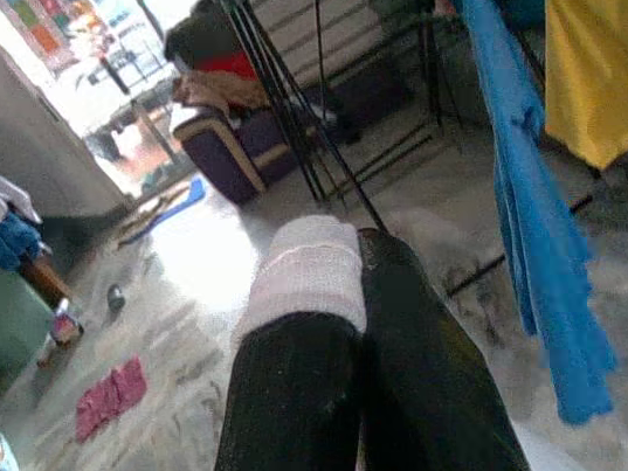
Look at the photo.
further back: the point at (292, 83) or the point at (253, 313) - the point at (292, 83)
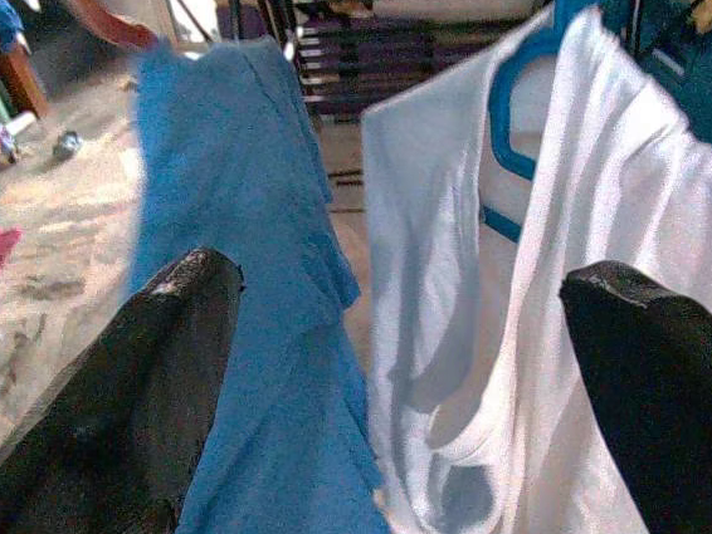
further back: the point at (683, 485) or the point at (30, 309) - the point at (30, 309)
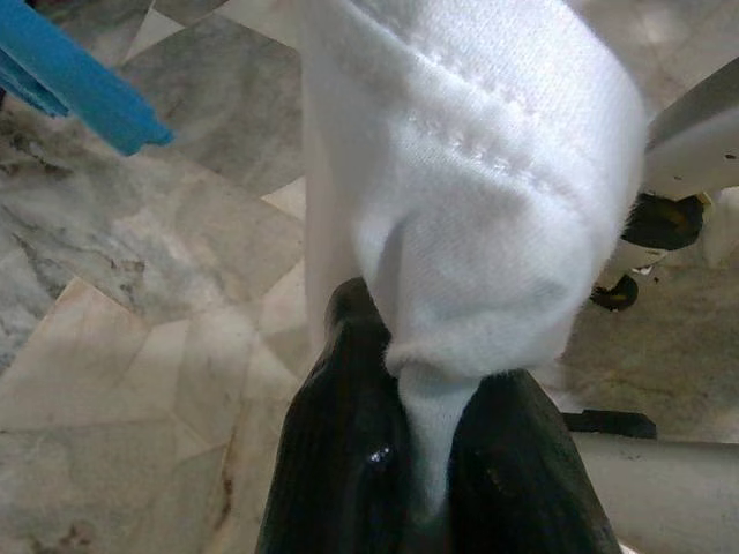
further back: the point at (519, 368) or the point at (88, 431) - the point at (88, 431)
